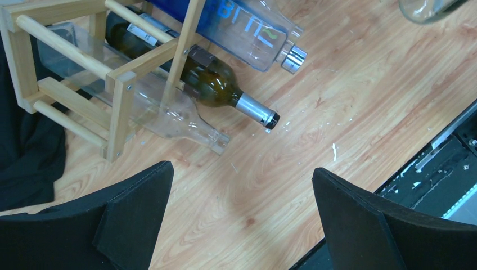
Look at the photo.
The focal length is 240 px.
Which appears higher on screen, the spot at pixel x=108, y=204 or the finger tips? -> In the picture, the finger tips appear higher than the spot at pixel x=108, y=204.
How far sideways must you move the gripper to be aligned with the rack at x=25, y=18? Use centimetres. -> It comes to 19.5 centimetres left.
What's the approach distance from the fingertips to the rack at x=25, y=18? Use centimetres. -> That'd be 13.3 centimetres.
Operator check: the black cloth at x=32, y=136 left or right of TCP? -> I'm going with left.
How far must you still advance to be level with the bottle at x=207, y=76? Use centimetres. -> Estimated 21.1 centimetres.
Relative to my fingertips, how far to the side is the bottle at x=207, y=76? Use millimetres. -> Approximately 54 millimetres left.
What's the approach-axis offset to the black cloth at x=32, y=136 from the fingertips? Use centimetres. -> Roughly 17.0 centimetres ahead of the tips.
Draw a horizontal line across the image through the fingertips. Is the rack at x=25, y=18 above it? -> Yes.
